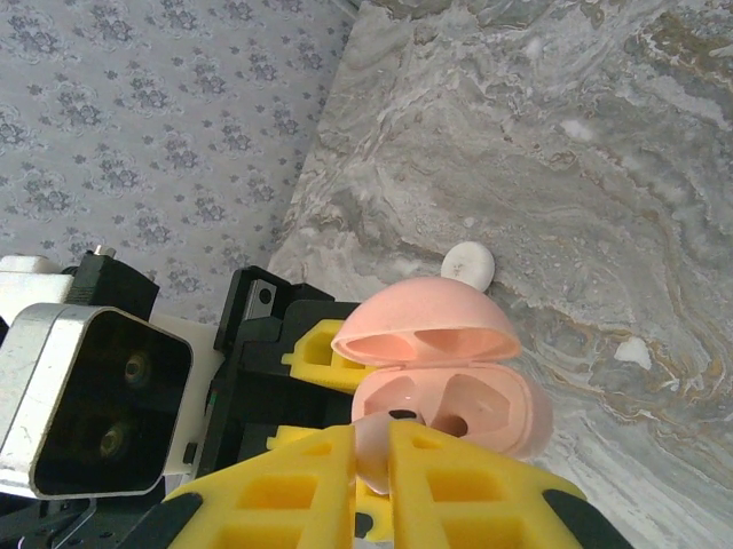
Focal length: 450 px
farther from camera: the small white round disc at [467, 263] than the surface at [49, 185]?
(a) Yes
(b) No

(b)

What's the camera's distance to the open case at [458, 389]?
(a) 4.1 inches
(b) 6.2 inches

(a)

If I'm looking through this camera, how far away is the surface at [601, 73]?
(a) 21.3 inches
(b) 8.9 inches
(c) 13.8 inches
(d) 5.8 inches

(c)

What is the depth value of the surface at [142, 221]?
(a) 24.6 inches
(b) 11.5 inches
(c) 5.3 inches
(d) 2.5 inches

(a)

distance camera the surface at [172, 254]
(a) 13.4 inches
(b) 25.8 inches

(b)

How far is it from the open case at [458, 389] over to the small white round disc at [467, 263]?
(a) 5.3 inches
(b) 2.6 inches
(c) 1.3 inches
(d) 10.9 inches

(d)

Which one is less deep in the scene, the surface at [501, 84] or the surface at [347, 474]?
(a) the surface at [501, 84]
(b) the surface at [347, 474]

(b)

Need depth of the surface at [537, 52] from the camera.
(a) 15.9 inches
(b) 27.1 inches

(a)

